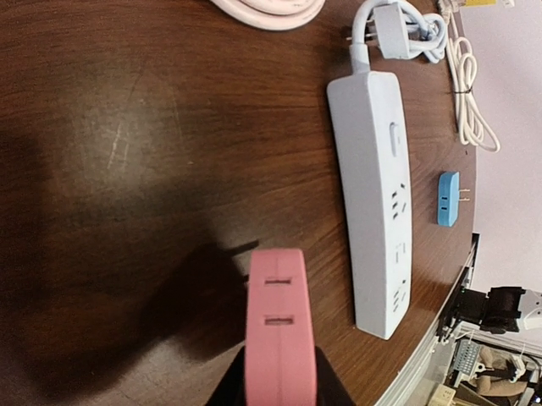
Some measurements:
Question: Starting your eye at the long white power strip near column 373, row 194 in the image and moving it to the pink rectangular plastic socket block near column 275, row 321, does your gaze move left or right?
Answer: left

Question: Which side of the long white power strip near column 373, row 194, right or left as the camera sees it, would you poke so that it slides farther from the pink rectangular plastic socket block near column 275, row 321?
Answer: left

